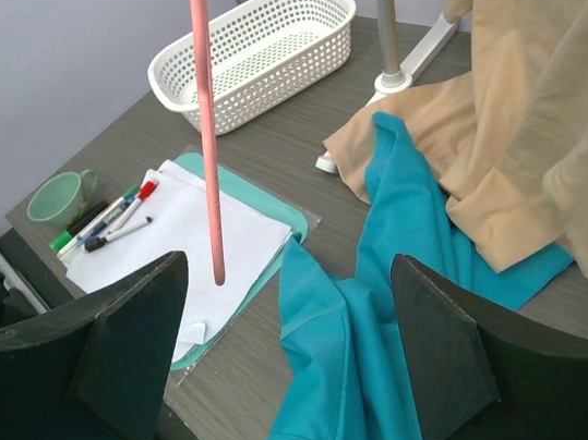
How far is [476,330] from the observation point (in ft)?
0.268

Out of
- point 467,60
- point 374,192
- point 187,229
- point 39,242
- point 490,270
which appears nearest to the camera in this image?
point 490,270

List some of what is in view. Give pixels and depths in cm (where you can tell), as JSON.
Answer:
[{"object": "white basket", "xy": [262, 52], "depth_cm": 82.7}, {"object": "pink hanger", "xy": [204, 112]}, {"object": "teal t-shirt", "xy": [381, 277], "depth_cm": 44.5}]

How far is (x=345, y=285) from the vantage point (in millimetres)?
423

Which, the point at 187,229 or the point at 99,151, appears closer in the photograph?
the point at 187,229

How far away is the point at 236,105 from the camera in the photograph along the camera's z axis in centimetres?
66.2

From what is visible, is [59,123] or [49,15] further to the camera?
[59,123]

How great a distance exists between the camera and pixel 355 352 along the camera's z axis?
0.375 m

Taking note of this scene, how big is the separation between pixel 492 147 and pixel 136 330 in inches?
16.74

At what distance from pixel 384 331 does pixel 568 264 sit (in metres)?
0.194

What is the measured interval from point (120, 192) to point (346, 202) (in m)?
0.387

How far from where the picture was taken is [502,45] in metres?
0.446

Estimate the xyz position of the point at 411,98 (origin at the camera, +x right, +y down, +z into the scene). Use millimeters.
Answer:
(171, -177, 614)

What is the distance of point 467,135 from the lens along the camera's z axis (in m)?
0.560

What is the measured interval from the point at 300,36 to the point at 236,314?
22.49 inches

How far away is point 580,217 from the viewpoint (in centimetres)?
30.0

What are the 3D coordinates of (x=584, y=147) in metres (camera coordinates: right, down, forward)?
(0.195, -0.049, 0.282)

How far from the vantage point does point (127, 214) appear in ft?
2.145
